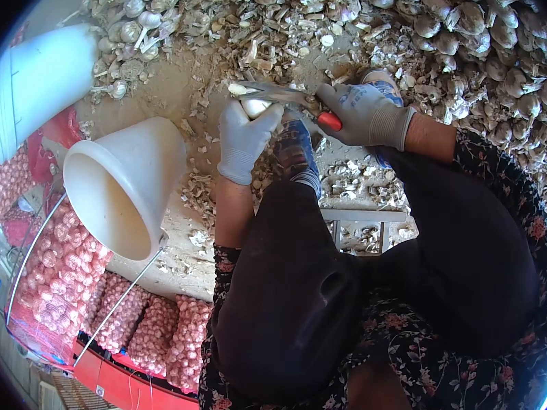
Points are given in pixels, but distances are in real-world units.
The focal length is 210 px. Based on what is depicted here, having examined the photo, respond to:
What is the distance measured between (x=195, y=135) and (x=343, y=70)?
0.38 meters

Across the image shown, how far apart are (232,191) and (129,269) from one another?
138.5 cm

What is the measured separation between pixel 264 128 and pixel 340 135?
0.335 ft

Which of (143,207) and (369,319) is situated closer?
(369,319)

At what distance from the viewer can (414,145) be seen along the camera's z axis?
0.20 meters

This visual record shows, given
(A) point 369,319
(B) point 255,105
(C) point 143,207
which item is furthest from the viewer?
(C) point 143,207

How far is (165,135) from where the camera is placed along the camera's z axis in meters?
0.43

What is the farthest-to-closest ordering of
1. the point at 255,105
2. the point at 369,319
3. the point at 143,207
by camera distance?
the point at 143,207, the point at 255,105, the point at 369,319

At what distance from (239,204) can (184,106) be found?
12.93 inches

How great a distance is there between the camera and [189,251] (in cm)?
84.1

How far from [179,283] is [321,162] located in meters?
1.08

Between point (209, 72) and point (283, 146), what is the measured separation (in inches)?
9.49

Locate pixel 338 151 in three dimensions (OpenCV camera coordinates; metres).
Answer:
(0.152, -0.128, 0.472)

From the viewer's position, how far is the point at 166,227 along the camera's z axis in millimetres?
765

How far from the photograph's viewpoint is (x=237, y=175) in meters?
0.27

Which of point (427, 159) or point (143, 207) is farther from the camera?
point (143, 207)

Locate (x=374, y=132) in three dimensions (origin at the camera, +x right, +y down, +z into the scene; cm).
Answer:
(12.5, -9.2, 23.2)

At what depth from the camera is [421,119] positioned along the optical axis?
195 millimetres

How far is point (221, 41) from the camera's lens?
1.105 feet

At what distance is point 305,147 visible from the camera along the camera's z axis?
428 millimetres

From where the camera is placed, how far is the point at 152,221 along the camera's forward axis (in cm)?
34.6

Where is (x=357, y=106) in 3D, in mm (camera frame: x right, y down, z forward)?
(104, -125, 229)
